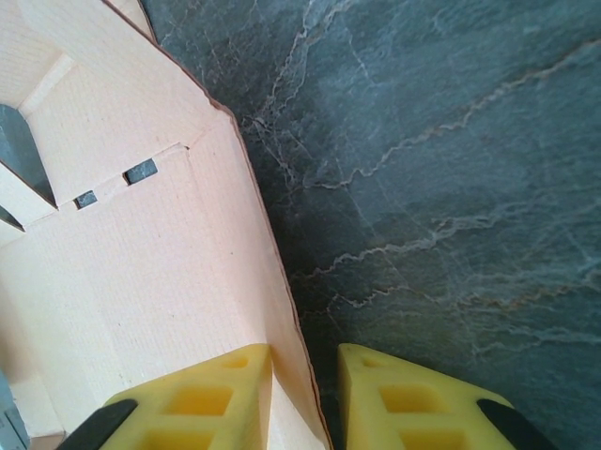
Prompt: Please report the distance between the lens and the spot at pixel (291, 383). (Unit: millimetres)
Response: 93mm

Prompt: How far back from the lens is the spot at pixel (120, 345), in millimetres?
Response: 155mm

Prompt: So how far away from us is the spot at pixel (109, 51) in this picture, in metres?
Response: 0.081m

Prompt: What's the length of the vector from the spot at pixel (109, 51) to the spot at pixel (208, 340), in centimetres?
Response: 8.5cm

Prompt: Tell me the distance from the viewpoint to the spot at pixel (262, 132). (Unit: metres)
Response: 0.088m

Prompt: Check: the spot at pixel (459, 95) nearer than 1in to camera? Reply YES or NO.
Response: NO

